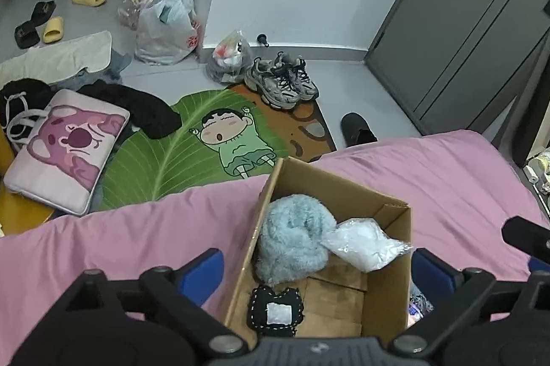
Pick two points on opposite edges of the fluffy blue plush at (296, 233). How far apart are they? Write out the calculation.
True size ≈ 8.7 cm
Opposite edges: (285, 281), (305, 195)
Size in pixels = √((305 − 285)² + (281 − 195)²) = 88 px
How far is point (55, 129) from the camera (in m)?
0.63
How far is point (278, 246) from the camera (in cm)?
28.4
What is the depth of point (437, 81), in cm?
128.7
